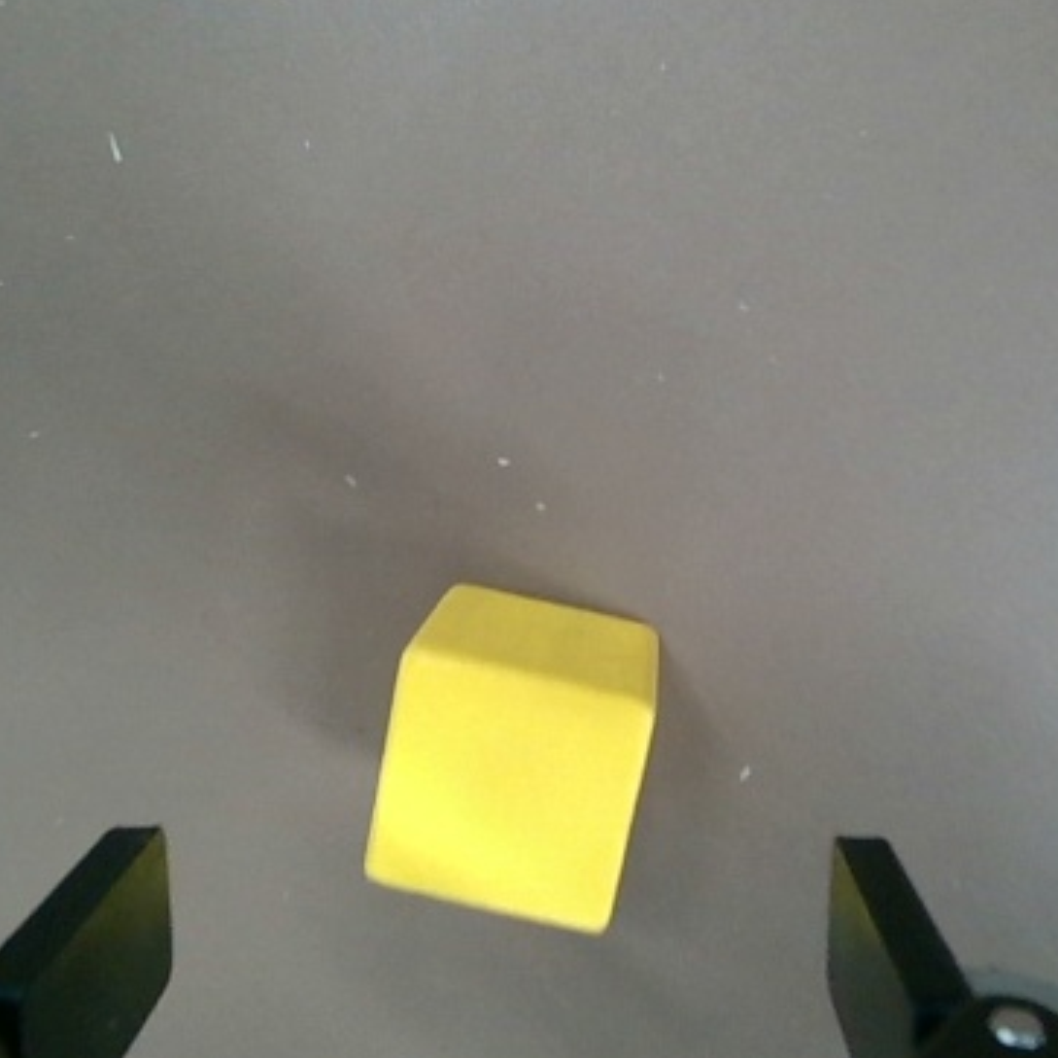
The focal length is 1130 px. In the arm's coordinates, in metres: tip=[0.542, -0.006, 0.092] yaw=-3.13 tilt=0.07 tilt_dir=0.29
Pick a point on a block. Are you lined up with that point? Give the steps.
Block: pixel (514, 756)
Where the gripper would land: (539, 750)
Gap right in the image ≈ -0.004 m
Gap up in the image ≈ -0.001 m
Image right, in the arm's axes = (cos(yaw), sin(yaw)) = (cos(-3.13), sin(-3.13)) = (-1.000, -0.012)
Image up, in the arm's axes = (-sin(yaw), cos(yaw)) = (0.012, -1.000)
Move = gap right · image right + gap up · image up = -0.004 · (-1.000, -0.012) + (-0.001) · (0.012, -1.000) = (0.004, 0.001) m
Goal = tip + move = (0.542, -0.006) + (0.004, 0.001) = (0.546, -0.005) m
Distance to move = √(0.004² + 0.001²) = 0.004 m
Lined up (within 0.02 m)? 0.004 < 0.02, so yes
